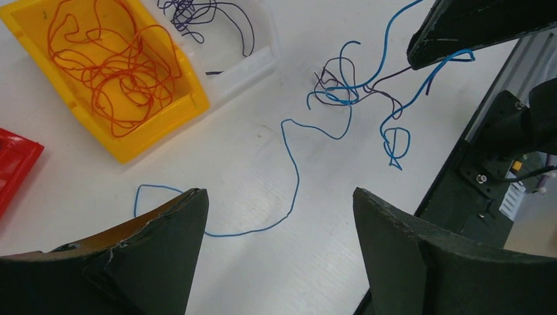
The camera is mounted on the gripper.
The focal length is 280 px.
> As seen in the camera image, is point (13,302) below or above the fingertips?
below
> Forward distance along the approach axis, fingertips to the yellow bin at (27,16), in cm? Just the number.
21.1
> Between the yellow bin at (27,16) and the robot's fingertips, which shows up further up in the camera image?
the yellow bin at (27,16)
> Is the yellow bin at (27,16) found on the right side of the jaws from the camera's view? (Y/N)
N
